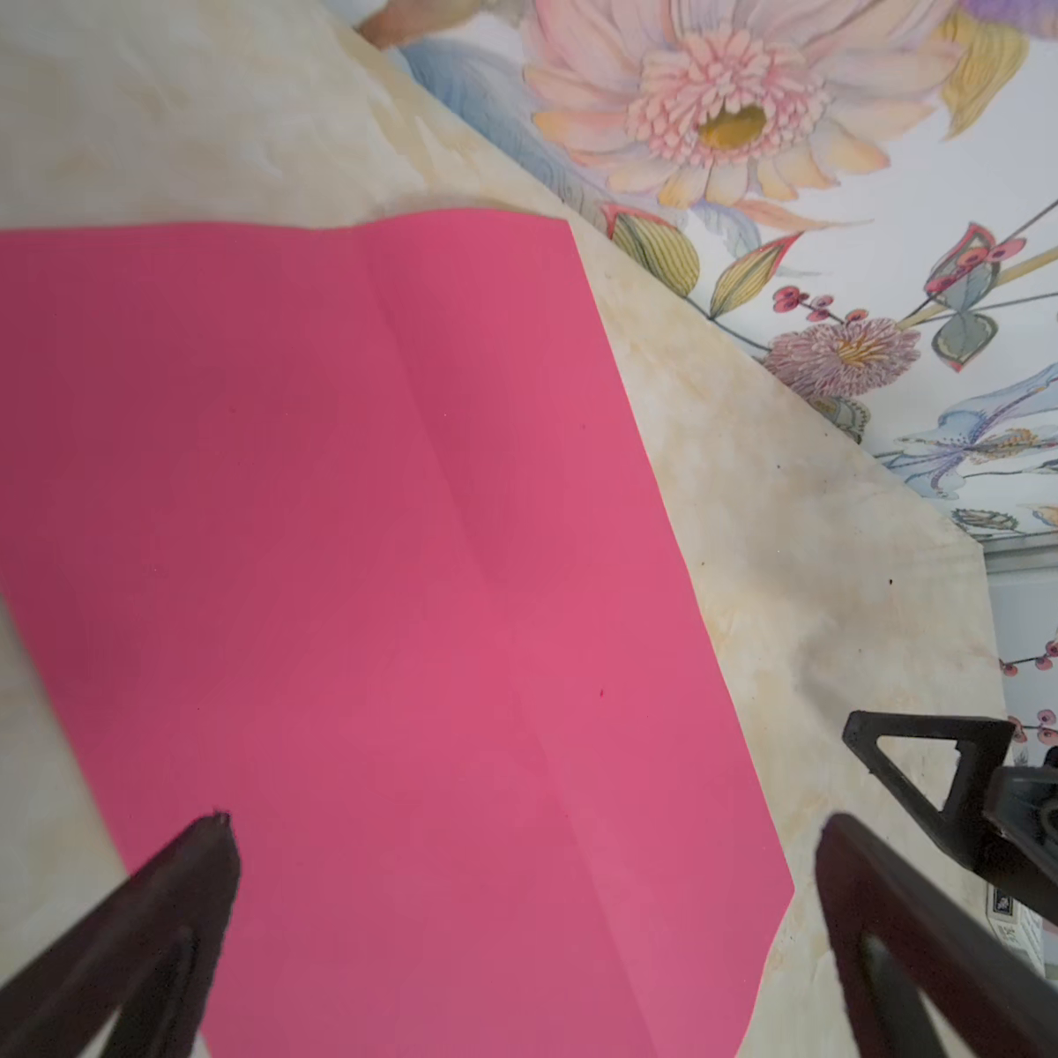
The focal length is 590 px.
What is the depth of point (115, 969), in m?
0.069
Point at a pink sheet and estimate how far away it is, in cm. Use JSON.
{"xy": [292, 450], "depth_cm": 15.1}
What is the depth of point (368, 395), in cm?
16.8
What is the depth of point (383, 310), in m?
0.176
